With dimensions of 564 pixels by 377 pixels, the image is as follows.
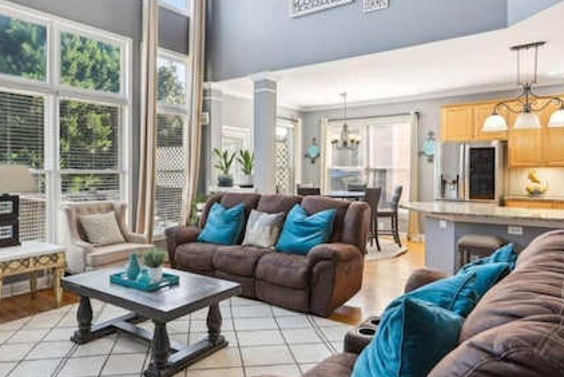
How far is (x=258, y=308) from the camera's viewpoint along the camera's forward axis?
388 centimetres

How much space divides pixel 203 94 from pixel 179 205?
5.78 feet

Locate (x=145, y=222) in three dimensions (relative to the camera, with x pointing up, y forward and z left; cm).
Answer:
(-44, 549, 180)

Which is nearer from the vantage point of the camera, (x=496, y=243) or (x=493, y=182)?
(x=496, y=243)

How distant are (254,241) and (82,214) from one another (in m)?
1.92

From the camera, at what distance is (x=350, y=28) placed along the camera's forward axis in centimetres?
507

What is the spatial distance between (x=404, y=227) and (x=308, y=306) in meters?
4.90

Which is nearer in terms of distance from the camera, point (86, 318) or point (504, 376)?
point (504, 376)

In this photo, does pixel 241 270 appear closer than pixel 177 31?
Yes

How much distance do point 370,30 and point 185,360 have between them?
4032 millimetres

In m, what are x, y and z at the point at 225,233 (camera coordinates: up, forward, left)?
(-0.46, 4.47, 0.61)

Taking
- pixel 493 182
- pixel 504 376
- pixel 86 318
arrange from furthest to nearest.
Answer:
pixel 493 182 > pixel 86 318 > pixel 504 376

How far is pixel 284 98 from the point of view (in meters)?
7.97

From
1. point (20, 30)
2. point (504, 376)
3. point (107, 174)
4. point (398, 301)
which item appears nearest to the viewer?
point (504, 376)

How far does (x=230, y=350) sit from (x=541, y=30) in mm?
4067

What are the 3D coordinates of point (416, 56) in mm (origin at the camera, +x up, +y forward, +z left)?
(1589, 5093, -1605)

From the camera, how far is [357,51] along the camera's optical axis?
504 cm

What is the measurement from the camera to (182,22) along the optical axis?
6.11 metres

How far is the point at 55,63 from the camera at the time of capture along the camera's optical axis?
180 inches

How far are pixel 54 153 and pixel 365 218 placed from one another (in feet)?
11.4

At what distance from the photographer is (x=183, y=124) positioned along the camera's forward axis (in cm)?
630

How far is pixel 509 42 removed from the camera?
4542mm

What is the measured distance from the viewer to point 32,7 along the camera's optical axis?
431cm
